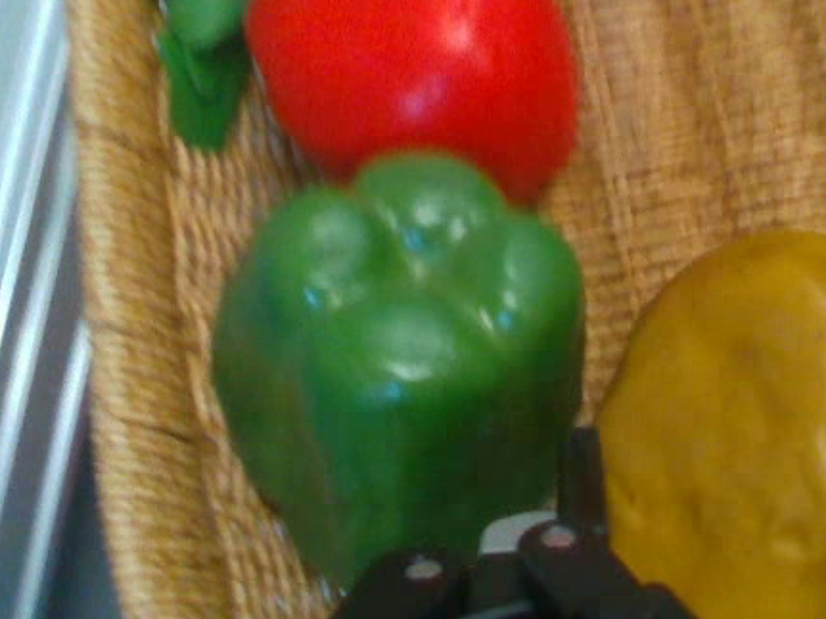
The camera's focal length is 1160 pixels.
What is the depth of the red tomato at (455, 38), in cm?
26.2
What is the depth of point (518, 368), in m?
0.21
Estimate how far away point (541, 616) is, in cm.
13.0
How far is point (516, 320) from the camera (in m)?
0.21
